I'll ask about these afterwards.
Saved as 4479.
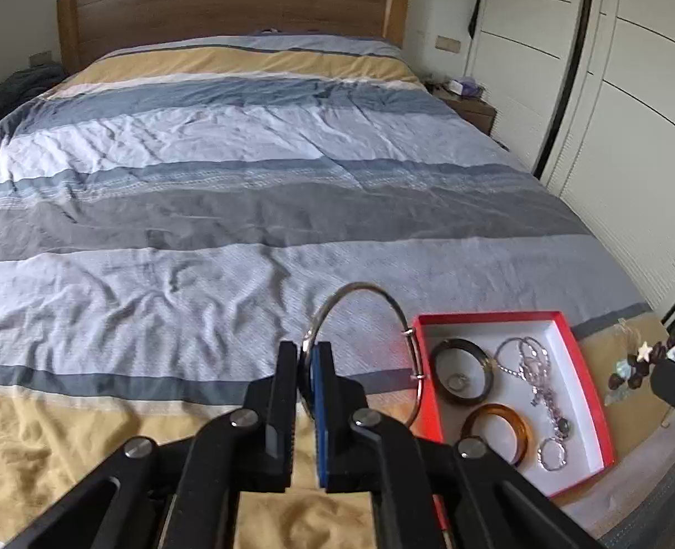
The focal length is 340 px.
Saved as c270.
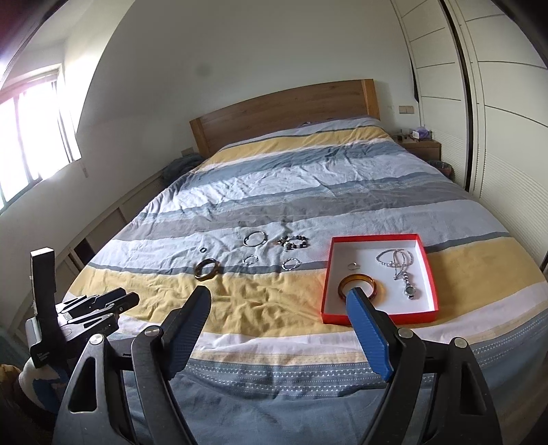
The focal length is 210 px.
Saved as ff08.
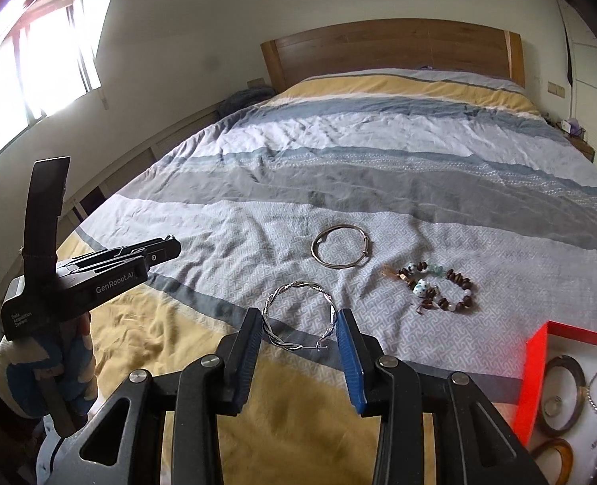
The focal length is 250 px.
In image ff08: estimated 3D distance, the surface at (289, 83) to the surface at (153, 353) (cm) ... 192.0
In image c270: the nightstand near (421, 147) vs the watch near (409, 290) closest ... watch
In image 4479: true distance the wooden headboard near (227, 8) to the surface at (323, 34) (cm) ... 50.2
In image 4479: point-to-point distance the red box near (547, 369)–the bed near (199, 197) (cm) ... 53.5
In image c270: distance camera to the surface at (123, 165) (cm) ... 149.1
